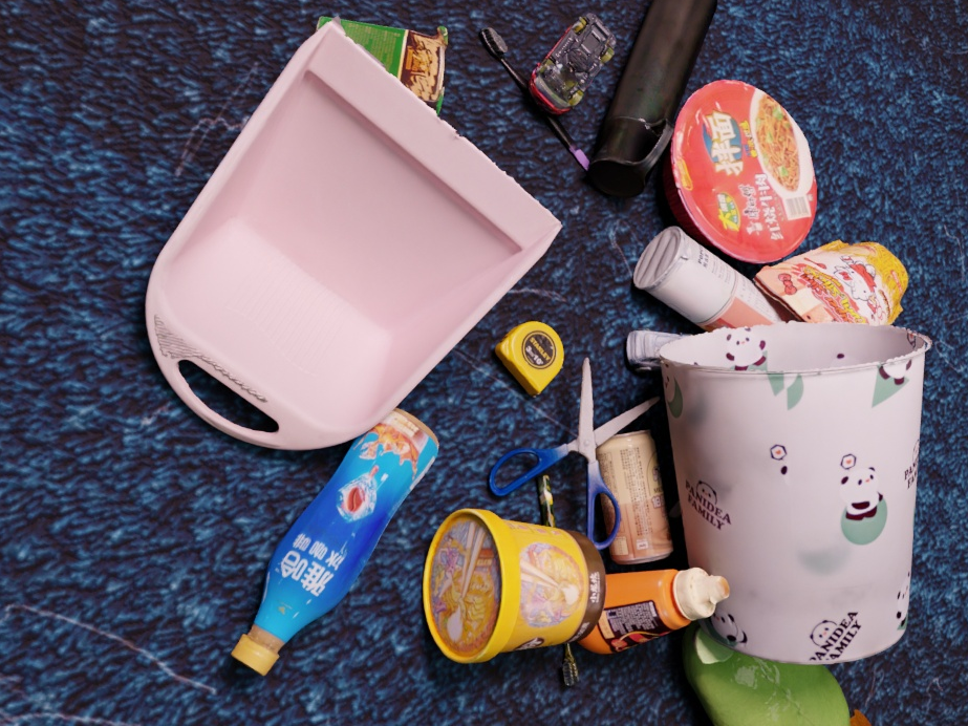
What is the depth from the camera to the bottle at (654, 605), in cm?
81.8
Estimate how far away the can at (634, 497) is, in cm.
88.5
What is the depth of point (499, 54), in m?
0.93
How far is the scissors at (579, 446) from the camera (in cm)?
85.1
